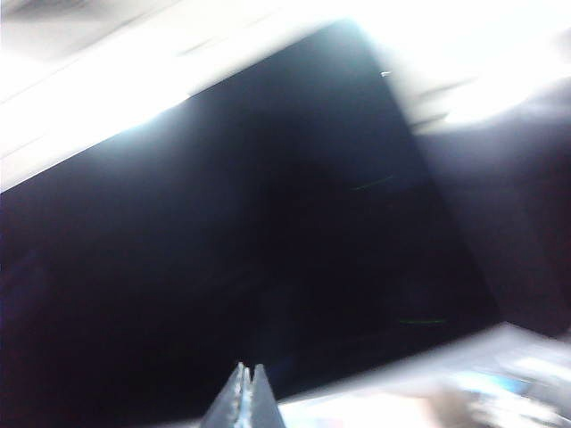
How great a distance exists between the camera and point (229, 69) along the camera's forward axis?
51.1 centimetres

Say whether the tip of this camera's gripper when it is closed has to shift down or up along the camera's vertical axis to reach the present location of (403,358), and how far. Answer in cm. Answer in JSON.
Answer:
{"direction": "down", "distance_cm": 12.4}

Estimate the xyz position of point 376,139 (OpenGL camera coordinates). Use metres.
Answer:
(0.098, 0.084, -0.464)

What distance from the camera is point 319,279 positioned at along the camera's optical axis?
0.48 metres

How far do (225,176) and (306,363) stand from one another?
0.809 ft

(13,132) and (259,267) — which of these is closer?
(259,267)

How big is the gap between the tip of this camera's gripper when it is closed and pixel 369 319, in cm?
38.7

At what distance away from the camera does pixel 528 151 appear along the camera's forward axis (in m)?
0.45

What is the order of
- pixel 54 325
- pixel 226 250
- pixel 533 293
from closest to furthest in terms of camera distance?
pixel 533 293
pixel 226 250
pixel 54 325

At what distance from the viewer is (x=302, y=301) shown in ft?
1.58

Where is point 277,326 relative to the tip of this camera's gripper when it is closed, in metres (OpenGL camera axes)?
(-0.008, -0.100, -0.393)

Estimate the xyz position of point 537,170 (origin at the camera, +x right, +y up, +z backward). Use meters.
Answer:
(0.267, 0.045, -0.441)

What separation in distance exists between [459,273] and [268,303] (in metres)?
0.22

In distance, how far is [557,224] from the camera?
437 millimetres

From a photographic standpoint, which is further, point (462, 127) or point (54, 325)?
point (54, 325)

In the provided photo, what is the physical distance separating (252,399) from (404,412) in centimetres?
50.9

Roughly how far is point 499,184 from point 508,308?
13.0 cm

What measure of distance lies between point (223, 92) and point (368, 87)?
18.1 centimetres

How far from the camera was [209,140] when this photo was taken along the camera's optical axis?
0.52m

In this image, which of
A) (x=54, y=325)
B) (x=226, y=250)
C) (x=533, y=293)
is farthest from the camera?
(x=54, y=325)

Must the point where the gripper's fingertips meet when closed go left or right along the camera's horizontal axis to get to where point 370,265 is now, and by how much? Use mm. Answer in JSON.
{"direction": "right", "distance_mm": 100}

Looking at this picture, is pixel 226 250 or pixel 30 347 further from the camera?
pixel 30 347

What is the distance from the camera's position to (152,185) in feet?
1.77

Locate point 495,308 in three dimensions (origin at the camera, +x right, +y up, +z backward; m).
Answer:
(0.214, -0.100, -0.427)

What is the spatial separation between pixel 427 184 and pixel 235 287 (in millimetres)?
258

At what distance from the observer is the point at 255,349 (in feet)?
1.62

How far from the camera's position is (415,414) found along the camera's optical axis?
1.677ft
